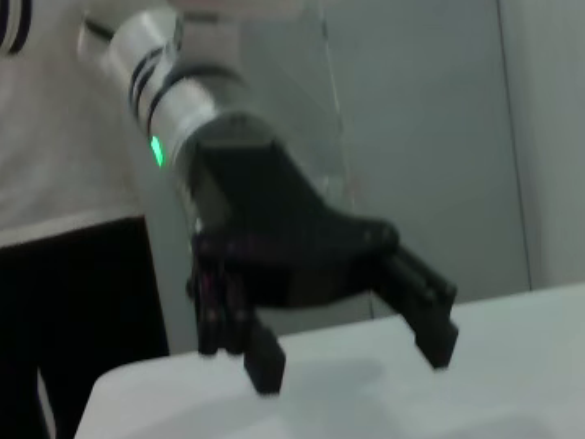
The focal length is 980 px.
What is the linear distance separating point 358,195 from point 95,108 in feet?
3.717

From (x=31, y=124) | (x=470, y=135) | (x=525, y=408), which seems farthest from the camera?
(x=470, y=135)

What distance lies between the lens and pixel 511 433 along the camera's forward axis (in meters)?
0.573

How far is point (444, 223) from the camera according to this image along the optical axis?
220.3 cm

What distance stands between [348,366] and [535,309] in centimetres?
17.0

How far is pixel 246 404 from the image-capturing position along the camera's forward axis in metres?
0.671

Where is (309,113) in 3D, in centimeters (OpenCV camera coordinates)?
(3.7, -23.1, 214.3)

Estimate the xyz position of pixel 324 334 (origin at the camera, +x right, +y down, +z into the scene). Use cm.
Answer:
(2.5, 9.2, 78.5)

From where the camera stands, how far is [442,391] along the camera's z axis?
64.5 cm

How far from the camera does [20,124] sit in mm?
1092

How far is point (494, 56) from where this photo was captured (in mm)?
2086

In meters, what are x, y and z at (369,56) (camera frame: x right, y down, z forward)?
(0.166, -0.352, 2.122)

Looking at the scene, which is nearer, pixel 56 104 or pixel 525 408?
pixel 525 408

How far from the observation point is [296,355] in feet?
2.449

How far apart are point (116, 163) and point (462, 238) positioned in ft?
3.919

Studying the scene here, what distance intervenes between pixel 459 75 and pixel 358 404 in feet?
5.117

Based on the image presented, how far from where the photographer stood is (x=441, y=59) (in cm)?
210.5

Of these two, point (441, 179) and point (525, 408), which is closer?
point (525, 408)

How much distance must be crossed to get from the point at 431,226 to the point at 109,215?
45.90 inches

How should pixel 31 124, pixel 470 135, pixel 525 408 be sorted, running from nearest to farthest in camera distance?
pixel 525 408 < pixel 31 124 < pixel 470 135

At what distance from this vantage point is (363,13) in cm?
209.6

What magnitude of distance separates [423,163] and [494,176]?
162 millimetres
